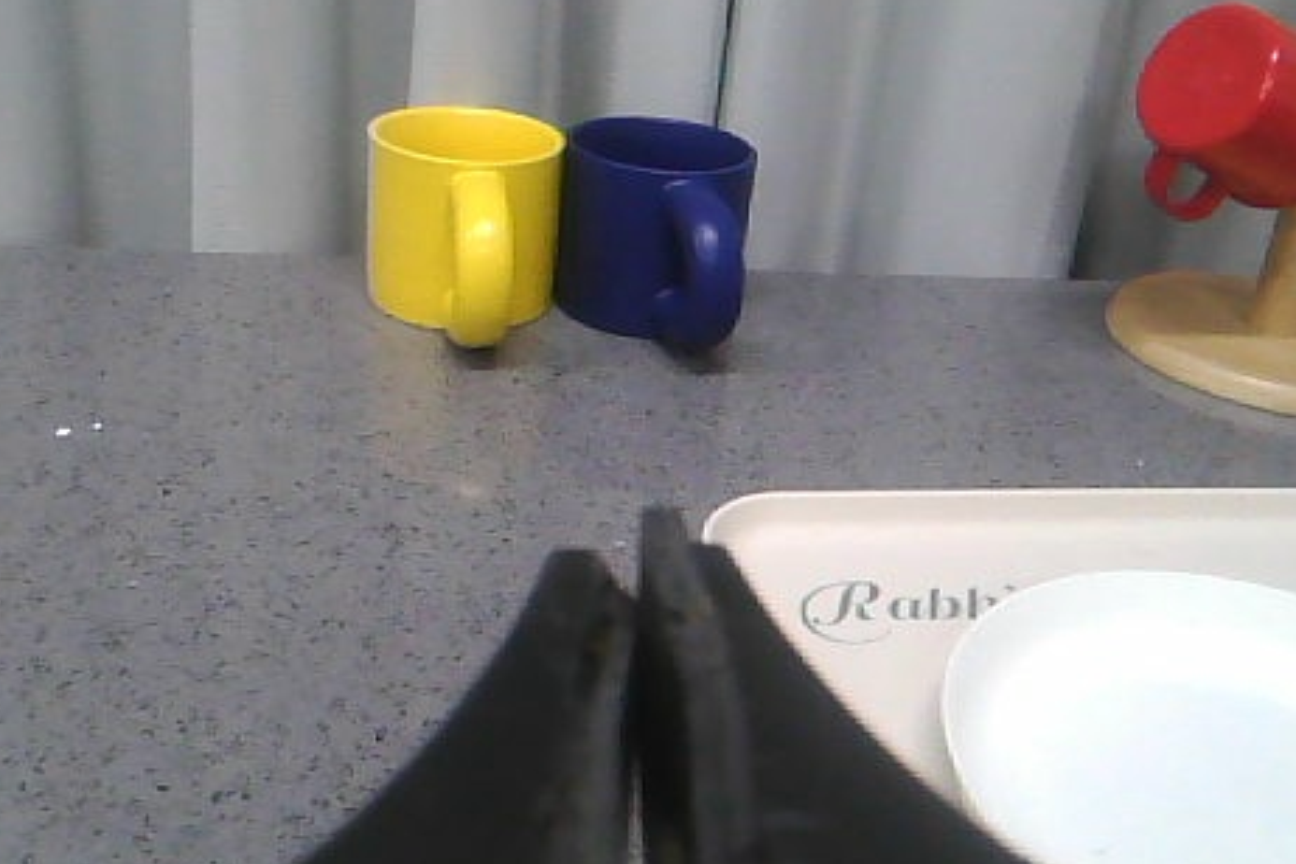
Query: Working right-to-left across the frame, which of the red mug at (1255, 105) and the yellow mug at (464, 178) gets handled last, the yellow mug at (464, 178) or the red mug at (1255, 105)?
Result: the yellow mug
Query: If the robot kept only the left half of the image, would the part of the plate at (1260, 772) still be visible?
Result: no
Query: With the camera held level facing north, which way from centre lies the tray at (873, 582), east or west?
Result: east
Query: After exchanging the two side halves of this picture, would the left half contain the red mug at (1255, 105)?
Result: yes
